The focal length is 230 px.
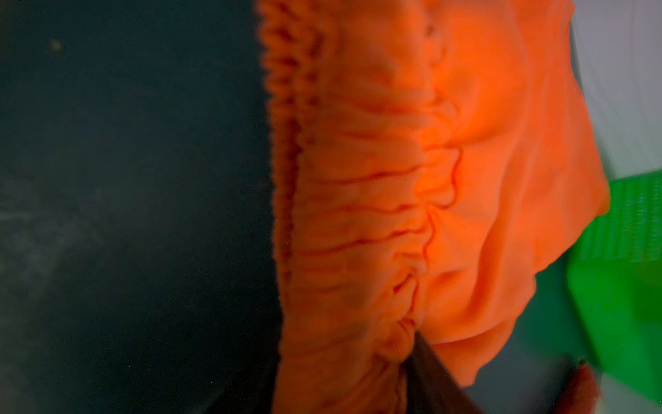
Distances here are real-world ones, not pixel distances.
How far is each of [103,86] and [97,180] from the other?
27mm

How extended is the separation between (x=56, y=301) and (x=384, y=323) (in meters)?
0.101

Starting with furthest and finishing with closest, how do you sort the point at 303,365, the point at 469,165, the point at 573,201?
1. the point at 573,201
2. the point at 469,165
3. the point at 303,365

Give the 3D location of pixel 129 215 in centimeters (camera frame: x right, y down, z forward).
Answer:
(-6.9, 0.3, 7.9)

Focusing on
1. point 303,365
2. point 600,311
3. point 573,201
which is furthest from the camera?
point 600,311

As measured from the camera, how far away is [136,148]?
0.254 feet

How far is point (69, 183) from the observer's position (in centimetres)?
7.0

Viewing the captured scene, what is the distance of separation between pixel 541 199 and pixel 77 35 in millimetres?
255

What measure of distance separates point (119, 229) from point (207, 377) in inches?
2.52

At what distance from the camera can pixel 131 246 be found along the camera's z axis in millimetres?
80

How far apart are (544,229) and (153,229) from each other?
9.90 inches

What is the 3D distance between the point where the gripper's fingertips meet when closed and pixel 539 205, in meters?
0.176

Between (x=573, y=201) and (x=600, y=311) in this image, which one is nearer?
(x=573, y=201)

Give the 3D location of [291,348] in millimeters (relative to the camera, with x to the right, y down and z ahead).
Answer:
(-12, 39, 67)

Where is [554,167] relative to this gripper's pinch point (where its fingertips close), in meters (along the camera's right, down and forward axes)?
(0.173, -0.078, 0.086)

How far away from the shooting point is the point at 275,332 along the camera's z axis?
0.074 m

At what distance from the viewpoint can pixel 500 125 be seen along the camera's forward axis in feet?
0.315

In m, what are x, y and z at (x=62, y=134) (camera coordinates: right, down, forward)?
(-0.079, -0.019, 0.068)

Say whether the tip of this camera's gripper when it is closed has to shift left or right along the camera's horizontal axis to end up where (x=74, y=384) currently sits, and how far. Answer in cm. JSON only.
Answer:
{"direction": "left", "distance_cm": 8.4}

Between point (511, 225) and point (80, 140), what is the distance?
0.194 metres

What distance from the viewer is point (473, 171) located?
0.091 metres

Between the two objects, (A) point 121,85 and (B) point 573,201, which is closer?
(A) point 121,85

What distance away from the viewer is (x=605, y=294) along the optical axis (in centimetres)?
29.5

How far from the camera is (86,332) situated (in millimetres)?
76

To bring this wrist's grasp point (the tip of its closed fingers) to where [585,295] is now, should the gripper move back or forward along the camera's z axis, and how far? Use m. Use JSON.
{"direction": "forward", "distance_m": 0.218}

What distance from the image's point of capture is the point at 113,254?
0.078 m

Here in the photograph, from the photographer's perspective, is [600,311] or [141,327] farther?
[600,311]
